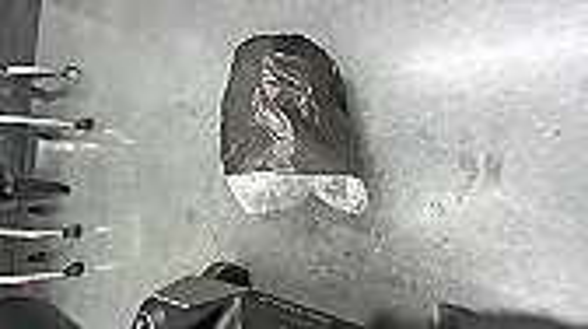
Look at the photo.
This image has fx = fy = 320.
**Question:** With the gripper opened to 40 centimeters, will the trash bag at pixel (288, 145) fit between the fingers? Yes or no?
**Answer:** Yes

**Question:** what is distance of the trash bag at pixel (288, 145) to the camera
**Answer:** 55.4 centimeters

